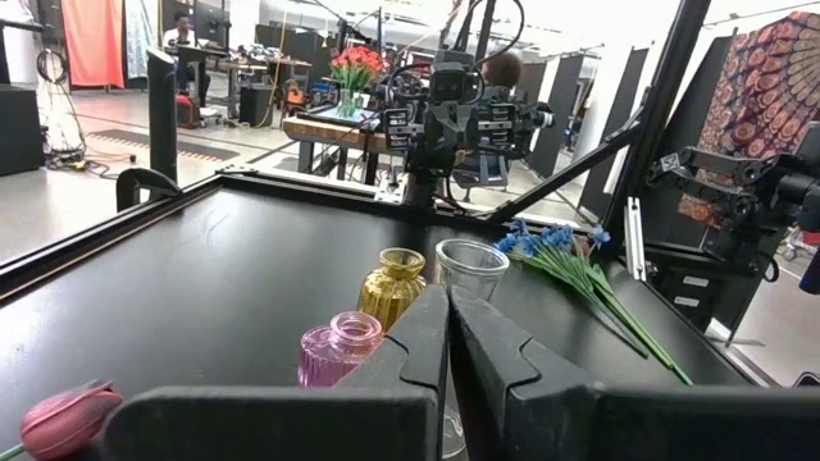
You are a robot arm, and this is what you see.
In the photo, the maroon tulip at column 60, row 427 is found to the left of the gripper.
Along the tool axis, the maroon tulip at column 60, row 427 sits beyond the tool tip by 3.6 in.
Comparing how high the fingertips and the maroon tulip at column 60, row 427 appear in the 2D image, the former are higher.
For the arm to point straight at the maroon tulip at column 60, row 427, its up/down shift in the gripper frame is 5.3 in down.
